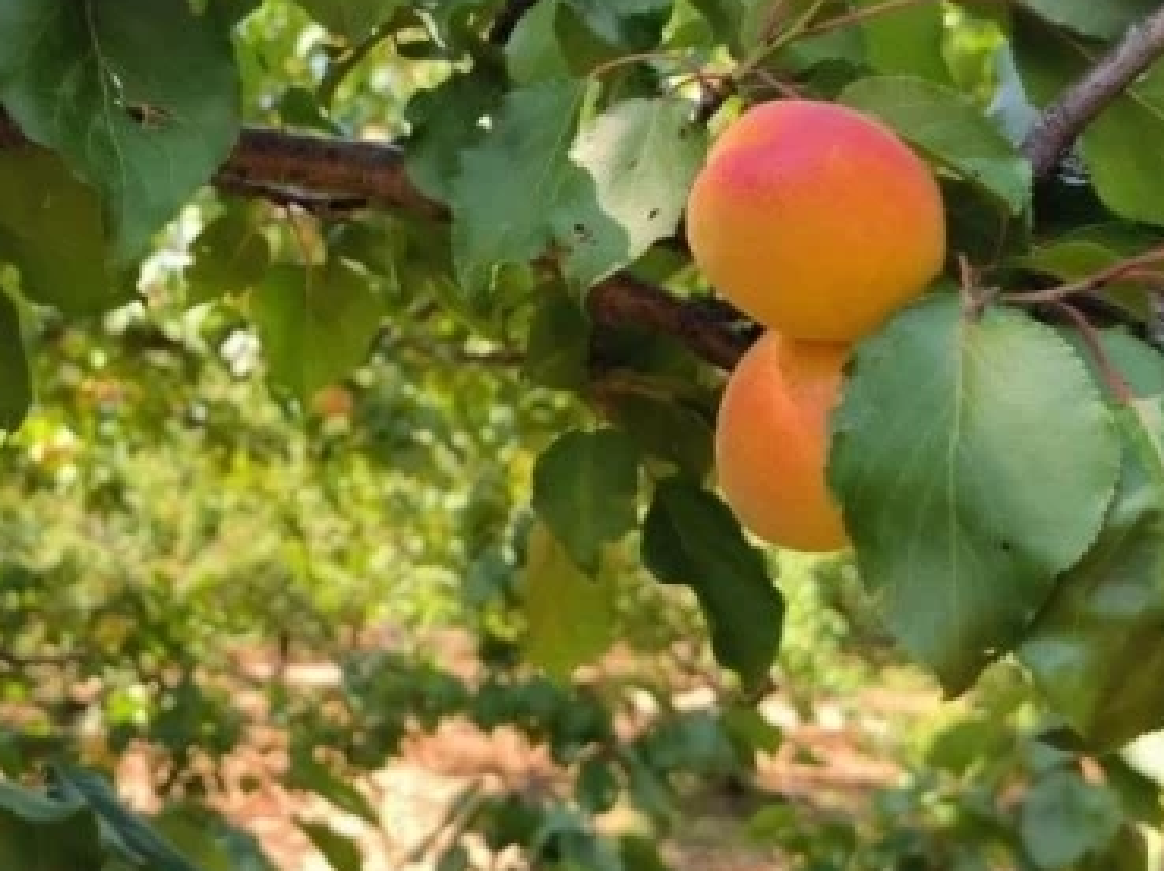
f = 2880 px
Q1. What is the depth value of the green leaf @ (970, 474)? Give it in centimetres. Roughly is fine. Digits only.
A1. 46

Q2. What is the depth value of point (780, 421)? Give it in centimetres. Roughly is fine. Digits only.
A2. 52

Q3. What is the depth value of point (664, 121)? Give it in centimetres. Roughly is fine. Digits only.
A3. 54

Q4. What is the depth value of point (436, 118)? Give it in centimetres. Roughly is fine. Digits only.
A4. 64

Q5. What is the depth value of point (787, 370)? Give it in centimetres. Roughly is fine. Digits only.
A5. 52

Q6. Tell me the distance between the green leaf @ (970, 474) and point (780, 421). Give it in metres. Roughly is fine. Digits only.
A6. 0.07

